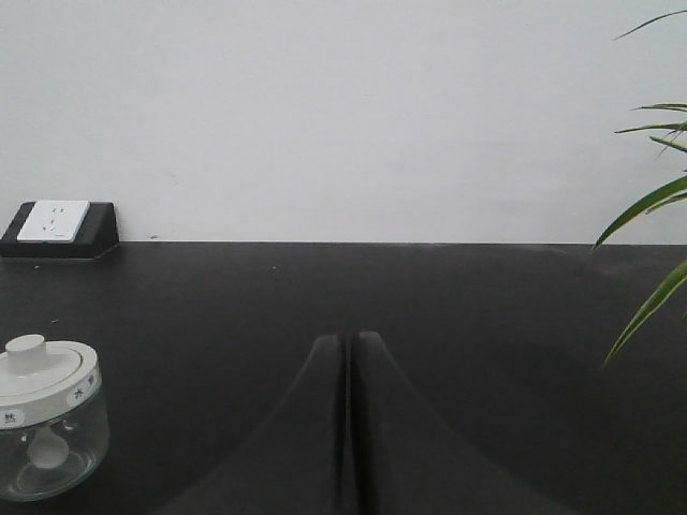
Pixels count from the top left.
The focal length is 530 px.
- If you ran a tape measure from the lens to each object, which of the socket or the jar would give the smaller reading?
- The jar
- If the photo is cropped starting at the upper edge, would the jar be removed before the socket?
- No
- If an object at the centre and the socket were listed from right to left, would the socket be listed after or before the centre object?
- After
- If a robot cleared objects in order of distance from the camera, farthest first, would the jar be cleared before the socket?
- No
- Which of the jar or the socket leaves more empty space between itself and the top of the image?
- The jar
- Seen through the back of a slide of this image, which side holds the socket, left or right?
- Right
